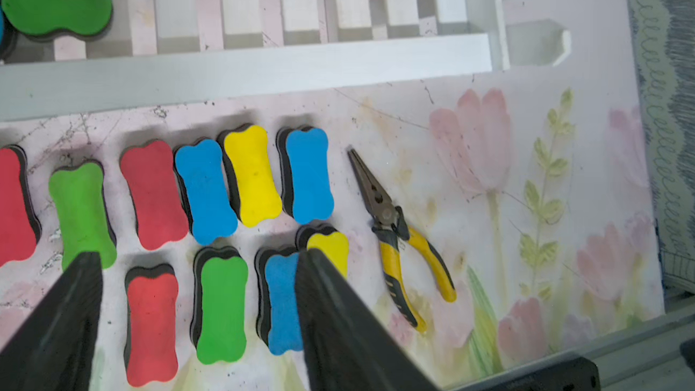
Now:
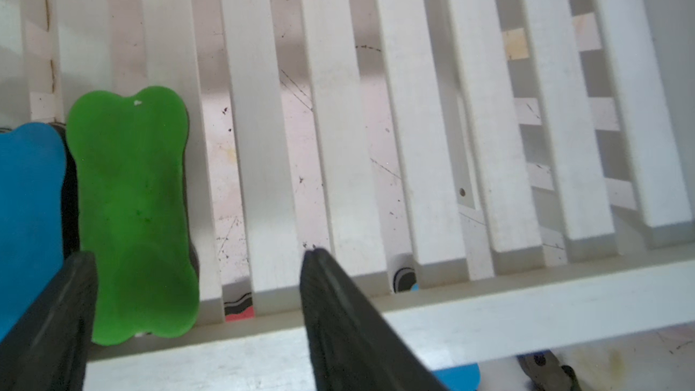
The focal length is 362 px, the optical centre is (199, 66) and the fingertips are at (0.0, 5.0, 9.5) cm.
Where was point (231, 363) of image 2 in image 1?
[137, 71]
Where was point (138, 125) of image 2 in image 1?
out of view
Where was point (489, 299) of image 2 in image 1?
[331, 46]
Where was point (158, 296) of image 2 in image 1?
out of view
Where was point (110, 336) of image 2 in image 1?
[31, 24]
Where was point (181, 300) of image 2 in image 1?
[95, 3]
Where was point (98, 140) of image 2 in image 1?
out of view
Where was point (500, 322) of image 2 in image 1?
[338, 62]
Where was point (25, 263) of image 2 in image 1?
out of view
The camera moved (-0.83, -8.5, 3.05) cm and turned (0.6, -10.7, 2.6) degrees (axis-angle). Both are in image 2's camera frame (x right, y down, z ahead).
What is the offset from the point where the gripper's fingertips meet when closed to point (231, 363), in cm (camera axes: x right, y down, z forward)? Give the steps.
Same point in image 1: (137, 71)
Lens distortion: small
With the camera's turn undone = (137, 71) rotated by (-0.6, 10.7, -2.6) degrees = (206, 76)
Disparity in y = 76 - 363 = -287 px
Pixels from centre = 76 - 66 = 10 px
Depth = (focal length · move down - pixels from centre · move ahead) / disparity = (362 · (-8.5) - 10 · 3.05) / (-287) = (-3077 - 30.5) / (-287) = -3107.5 / (-287) = 10.8 cm
Right of the camera ≈ 1.0 cm
Down from the camera ≈ 8.3 cm
Offset = (right, down, depth) - fingertips = (1.0, 8.3, 10.8) - (0.0, 5.0, 9.5) = (1.0, 3.3, 1.3) cm
Is that point where the fingertips would close? no
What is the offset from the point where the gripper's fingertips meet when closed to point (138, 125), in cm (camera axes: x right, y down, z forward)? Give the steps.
Same point in image 1: out of view, so can't triangulate
Estimated depth ≈ 11.4 cm
Right of the camera ≈ -1.9 cm
Down from the camera ≈ 1.7 cm
Offset = (right, down, depth) - fingertips = (-1.9, 1.7, 11.4) - (0.0, 5.0, 9.5) = (-1.9, -3.3, 1.9) cm
Is that point where the fingertips would close? no
